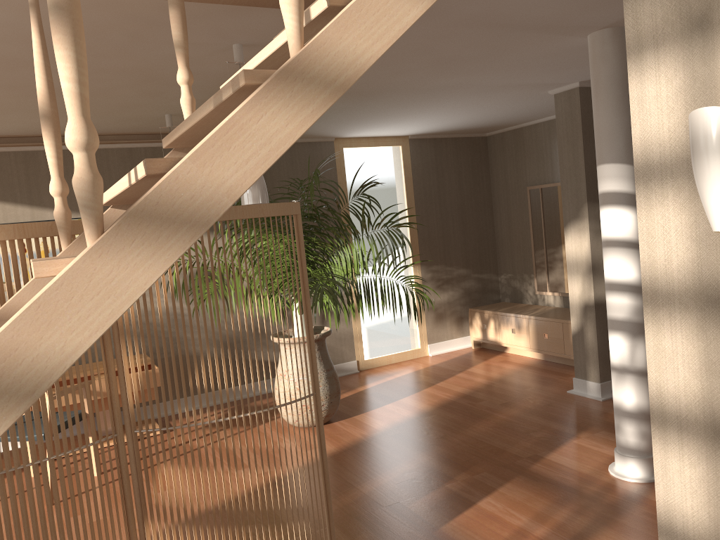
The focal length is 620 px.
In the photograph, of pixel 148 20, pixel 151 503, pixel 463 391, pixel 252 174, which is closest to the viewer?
pixel 252 174

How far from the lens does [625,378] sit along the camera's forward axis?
337 centimetres

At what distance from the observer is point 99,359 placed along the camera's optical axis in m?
5.30

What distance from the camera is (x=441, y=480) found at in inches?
143

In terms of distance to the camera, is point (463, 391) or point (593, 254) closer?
point (593, 254)

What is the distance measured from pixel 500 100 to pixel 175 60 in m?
2.75

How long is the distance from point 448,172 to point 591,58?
144 inches

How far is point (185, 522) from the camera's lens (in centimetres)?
229

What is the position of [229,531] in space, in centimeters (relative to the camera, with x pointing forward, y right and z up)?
(232, -49, -97)

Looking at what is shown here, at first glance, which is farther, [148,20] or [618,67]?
[618,67]

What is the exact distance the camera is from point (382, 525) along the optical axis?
3.16 m

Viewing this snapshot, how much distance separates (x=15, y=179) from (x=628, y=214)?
451 cm

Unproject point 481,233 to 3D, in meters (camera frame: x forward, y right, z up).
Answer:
(7.19, 1.41, 0.43)

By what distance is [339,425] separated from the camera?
4808 mm

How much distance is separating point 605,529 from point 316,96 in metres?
2.58

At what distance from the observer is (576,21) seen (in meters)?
3.04

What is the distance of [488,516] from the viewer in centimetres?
314

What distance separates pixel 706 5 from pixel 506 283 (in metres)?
5.87

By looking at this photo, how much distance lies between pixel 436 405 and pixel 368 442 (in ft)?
2.95

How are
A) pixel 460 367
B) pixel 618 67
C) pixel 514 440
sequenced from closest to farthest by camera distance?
pixel 618 67, pixel 514 440, pixel 460 367

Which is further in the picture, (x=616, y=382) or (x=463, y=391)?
(x=463, y=391)

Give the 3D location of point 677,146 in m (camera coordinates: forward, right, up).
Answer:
(1.58, 0.80, 0.31)

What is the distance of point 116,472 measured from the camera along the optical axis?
168 inches
